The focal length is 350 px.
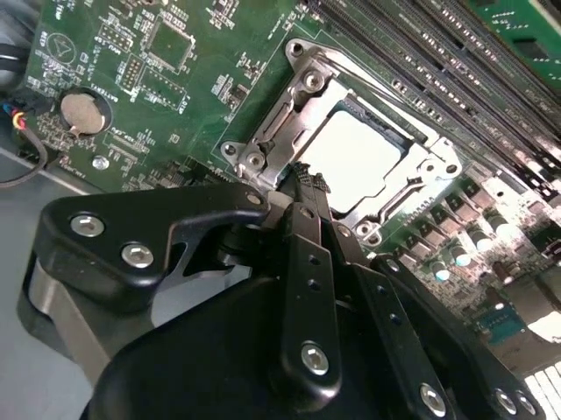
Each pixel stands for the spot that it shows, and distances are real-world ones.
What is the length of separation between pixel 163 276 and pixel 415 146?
0.424 ft

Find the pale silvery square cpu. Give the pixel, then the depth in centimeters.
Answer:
(356,158), 16.2 centimeters

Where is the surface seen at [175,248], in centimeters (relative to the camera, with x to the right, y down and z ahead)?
(-2.7, 1.0, 9.2)

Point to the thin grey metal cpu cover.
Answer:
(278,130)

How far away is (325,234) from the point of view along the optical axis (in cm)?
12.6

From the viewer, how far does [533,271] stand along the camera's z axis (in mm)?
203

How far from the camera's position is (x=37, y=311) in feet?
0.249

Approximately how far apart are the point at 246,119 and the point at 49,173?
108 mm

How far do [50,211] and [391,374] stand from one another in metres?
0.075

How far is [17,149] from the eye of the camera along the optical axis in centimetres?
17.4

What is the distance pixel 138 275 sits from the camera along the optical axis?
0.219 feet

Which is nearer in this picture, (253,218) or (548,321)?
(253,218)

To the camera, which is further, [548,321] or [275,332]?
[548,321]

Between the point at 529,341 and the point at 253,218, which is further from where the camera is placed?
the point at 529,341

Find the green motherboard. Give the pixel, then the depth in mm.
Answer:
(175,80), 155 mm

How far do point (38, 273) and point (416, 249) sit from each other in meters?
0.174

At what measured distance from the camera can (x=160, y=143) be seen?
172 mm

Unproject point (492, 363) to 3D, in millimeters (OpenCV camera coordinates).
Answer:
(54, 39, 87)

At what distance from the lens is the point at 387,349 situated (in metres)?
0.072

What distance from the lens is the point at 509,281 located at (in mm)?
194
